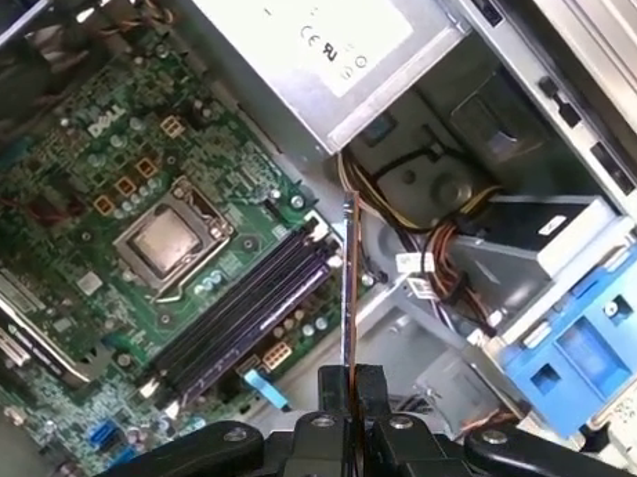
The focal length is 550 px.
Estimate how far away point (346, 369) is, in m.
0.159
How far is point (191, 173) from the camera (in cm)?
36.3
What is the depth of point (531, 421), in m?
0.244
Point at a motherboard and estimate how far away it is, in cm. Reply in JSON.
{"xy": [127, 275], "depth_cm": 36.1}
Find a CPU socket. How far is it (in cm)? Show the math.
Location: (183, 231)
Opposite edges: (137, 274), (210, 203)
Size in the image = √((210 - 137)² + (274 - 203)²) = 102 px
True size ≈ 6.8 cm
Depth = focal length · true size / size in the image = 550 · 6.8 / 102 = 36.7 cm
